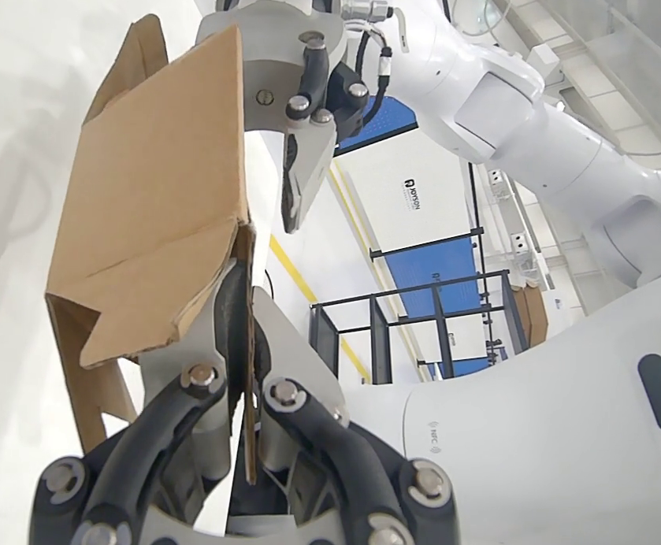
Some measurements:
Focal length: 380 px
How much deeper does pixel (479, 337) sit in the image than pixel (379, 61), in mm? Format: JSON
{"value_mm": 3826}
Could you check if pixel (183, 380) is closer to the camera than 38 mm? Format: JSON
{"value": false}
Quick one: pixel (656, 268) nearer the lens than pixel (50, 414)? Format: JSON
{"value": false}
what depth is pixel (407, 466) at
[mm] Format: JSON
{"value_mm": 77}
